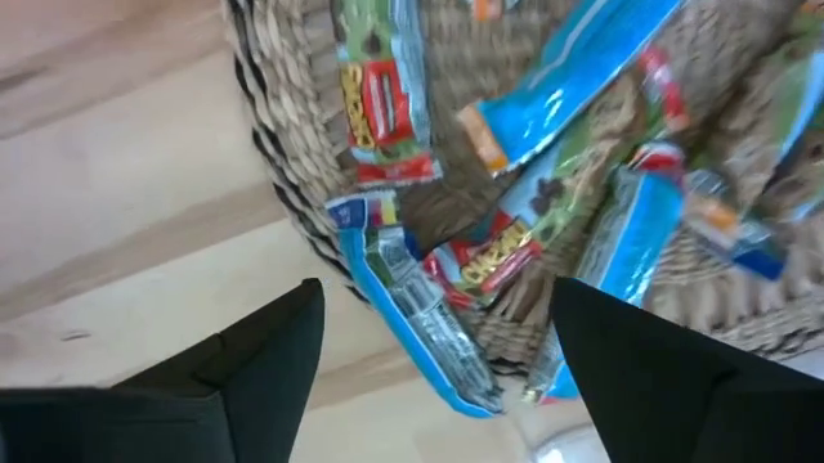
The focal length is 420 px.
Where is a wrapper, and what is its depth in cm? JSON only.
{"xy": [404, 295], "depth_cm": 17.2}
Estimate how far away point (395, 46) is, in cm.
14.8
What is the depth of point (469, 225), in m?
0.20
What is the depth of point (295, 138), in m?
0.18
